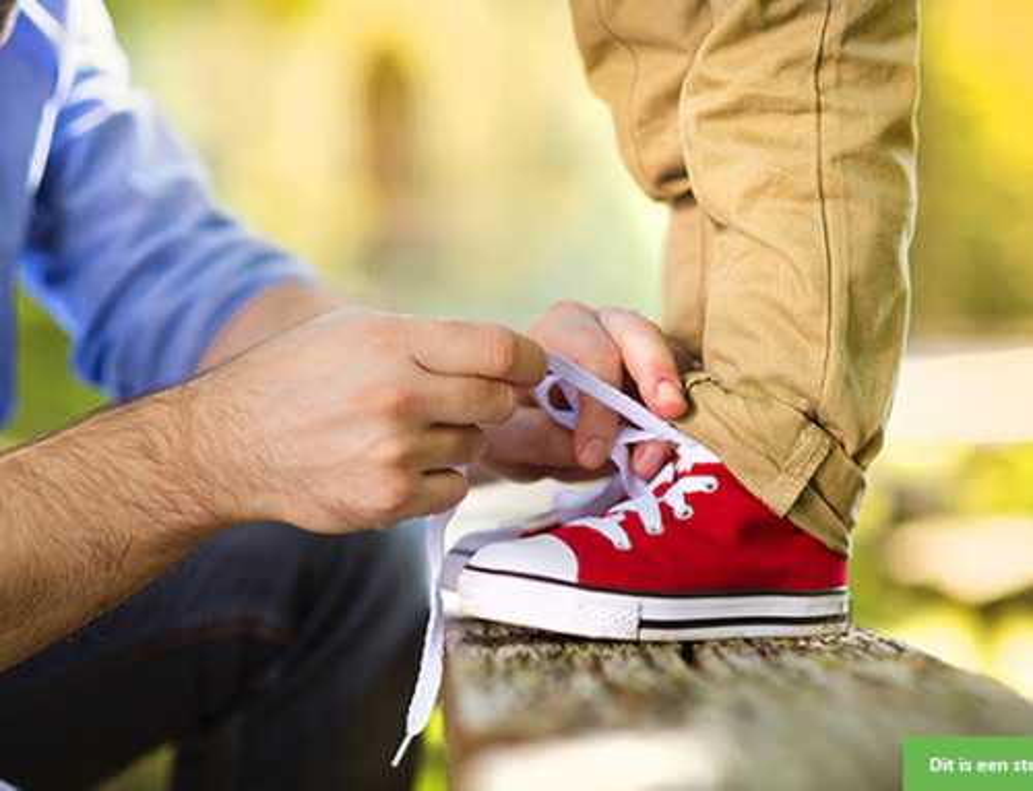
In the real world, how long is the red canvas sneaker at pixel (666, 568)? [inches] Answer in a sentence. The longest side of the red canvas sneaker at pixel (666, 568) is approximately 6.5 inches.
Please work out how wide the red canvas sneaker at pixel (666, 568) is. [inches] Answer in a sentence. The span of the red canvas sneaker at pixel (666, 568) from edge to edge is 3.1 inches.
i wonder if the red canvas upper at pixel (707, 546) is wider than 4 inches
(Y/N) N
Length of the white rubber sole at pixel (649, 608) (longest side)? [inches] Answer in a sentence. The maximum extent of the white rubber sole at pixel (649, 608) is roughly 6.4 inches.
